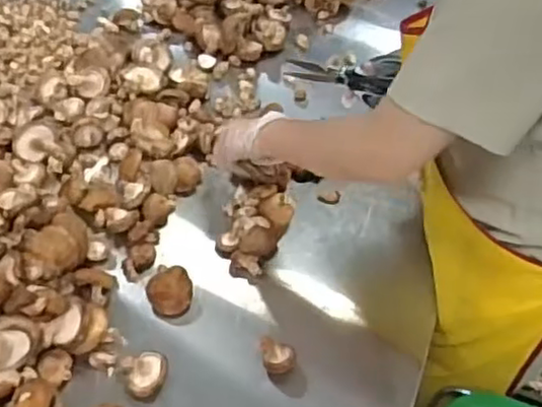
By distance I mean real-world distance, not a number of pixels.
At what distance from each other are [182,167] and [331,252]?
239mm

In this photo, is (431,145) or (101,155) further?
(101,155)

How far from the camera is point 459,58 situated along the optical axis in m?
0.600

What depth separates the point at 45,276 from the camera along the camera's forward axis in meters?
0.762

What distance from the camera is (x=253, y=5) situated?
122.4cm

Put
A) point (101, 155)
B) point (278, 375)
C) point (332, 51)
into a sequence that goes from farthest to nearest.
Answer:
point (332, 51) > point (101, 155) > point (278, 375)

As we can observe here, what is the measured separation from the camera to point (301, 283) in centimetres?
86.7

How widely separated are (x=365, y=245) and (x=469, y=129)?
1.080 ft

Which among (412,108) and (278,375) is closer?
(412,108)

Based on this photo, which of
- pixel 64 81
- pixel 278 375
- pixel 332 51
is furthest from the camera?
pixel 332 51

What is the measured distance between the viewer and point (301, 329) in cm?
80.4

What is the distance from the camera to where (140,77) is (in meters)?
1.046

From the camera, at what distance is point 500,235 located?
0.748 metres

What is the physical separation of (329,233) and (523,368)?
0.295m

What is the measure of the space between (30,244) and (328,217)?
1.287ft

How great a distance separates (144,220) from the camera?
88.1cm

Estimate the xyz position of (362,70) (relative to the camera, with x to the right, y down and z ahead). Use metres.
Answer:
(0.133, -0.193, 0.987)

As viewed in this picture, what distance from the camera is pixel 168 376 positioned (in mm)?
757

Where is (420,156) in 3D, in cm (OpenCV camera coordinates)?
(14.8, -4.6, 66.9)

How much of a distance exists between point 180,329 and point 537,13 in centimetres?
50.8

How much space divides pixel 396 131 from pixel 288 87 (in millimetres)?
505

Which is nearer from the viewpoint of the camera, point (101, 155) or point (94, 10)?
point (101, 155)

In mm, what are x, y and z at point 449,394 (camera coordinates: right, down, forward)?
(234, 250, 888)
